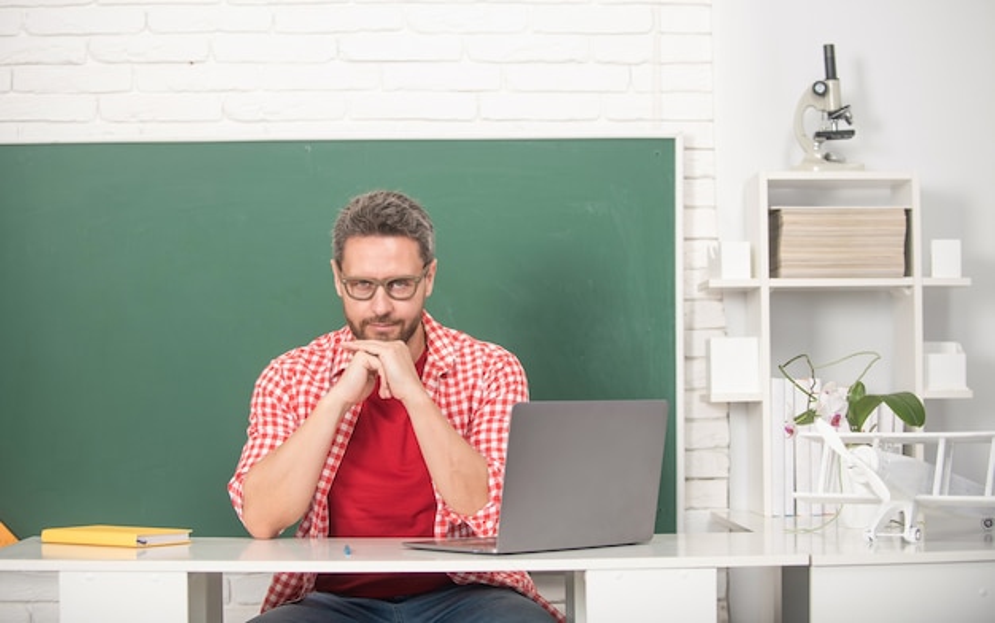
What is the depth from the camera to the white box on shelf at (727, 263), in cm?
297.3
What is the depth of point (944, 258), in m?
2.977
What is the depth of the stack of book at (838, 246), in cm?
296.1
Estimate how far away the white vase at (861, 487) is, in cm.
246.2
